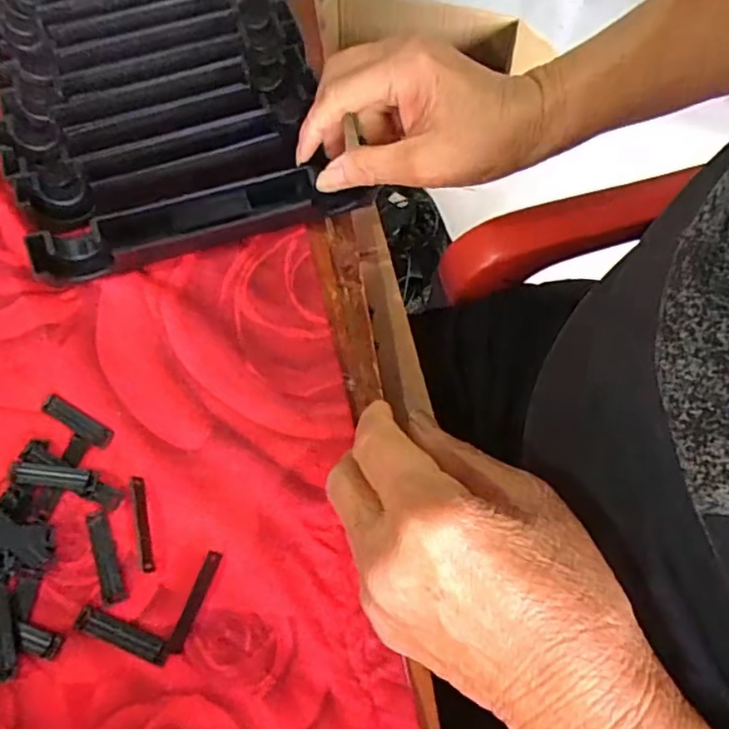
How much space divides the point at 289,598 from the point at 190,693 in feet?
0.187

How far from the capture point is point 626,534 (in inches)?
9.29

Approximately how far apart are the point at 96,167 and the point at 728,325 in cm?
33.7

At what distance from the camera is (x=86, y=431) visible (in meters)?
0.319

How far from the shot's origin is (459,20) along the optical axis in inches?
36.13

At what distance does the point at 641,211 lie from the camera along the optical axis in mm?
395

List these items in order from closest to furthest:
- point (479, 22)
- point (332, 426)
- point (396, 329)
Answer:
point (332, 426)
point (396, 329)
point (479, 22)

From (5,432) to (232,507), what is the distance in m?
0.128

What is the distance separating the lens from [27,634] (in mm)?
281

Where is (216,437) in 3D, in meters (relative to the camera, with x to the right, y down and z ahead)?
(-0.077, 0.038, 0.322)

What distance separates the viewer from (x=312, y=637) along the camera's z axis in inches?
11.10

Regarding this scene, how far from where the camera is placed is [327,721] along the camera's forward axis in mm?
266

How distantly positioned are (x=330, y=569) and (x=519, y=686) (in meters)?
0.118

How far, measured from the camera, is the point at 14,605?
0.938 ft

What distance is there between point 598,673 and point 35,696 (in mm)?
235

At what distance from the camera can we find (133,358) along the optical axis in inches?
13.28

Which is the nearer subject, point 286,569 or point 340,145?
point 286,569

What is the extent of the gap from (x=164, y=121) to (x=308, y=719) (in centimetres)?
34.1

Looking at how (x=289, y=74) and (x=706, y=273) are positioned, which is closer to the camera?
(x=706, y=273)

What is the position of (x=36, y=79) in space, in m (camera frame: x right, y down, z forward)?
(-0.220, -0.191, 0.413)

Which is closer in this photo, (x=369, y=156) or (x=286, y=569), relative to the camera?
(x=286, y=569)

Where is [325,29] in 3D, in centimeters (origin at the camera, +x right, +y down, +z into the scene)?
(-5.9, -51.4, 94.6)

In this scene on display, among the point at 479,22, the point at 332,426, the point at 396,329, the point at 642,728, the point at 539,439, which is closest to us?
the point at 642,728
